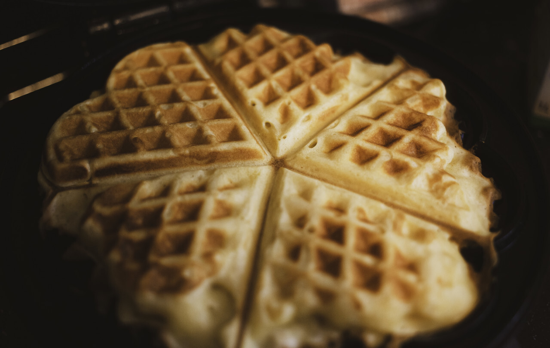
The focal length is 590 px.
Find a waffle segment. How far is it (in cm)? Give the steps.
Pixel: (351, 270)
Edges: (259, 260), (475, 283)
Size in pixels = √((475 - 259)² + (283 - 260)²) = 217 px
Physical size ≈ 8.5 cm
Depth = focal length × physical size / size in pixels = 590 × 8.5 / 217 = 23.1 cm
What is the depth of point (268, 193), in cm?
26.8
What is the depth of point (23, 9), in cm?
29.8
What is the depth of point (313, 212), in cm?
25.1
